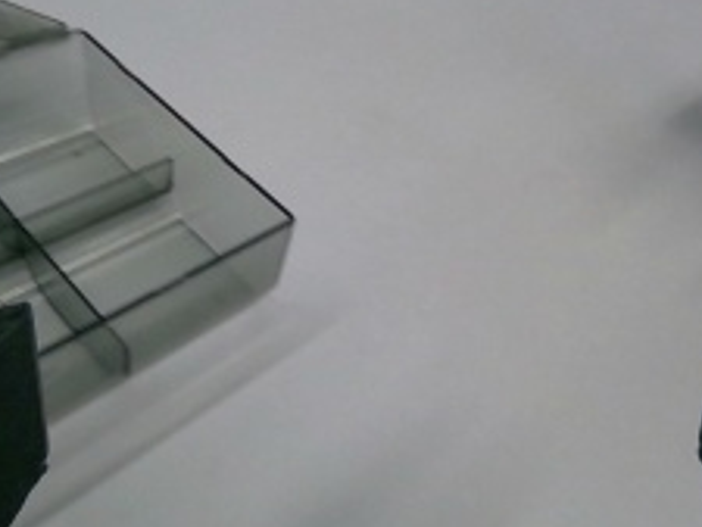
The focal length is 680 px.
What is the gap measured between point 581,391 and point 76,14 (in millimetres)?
296

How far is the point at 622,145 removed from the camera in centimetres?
37.2

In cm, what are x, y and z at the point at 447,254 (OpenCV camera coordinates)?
(4.0, -0.4, 28.6)

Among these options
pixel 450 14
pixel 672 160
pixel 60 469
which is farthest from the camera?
pixel 450 14

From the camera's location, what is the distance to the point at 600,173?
1.148 feet

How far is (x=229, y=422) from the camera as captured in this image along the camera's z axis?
0.21 metres

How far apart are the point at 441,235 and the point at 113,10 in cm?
20.8

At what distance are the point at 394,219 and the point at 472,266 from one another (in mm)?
38

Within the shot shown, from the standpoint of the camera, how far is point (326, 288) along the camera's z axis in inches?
10.18

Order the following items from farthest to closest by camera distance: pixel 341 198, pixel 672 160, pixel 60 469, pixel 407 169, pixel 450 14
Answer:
pixel 450 14, pixel 672 160, pixel 407 169, pixel 341 198, pixel 60 469

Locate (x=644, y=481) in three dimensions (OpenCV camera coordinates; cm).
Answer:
(10.0, 7.5, 23.4)

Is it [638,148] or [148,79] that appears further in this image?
[638,148]

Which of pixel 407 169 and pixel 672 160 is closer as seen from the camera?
pixel 407 169

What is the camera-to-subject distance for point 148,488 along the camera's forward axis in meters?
0.19

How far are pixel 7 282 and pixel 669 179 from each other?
0.32 meters

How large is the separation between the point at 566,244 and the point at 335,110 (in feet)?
0.41

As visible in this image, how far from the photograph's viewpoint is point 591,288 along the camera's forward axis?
11.51 inches

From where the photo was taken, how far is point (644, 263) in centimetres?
31.1

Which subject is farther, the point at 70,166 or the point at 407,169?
the point at 407,169

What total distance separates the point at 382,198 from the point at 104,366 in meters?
0.15

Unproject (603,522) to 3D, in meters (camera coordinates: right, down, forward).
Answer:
(0.081, 0.084, 0.221)

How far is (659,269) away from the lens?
311 mm

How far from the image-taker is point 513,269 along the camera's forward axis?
289 mm
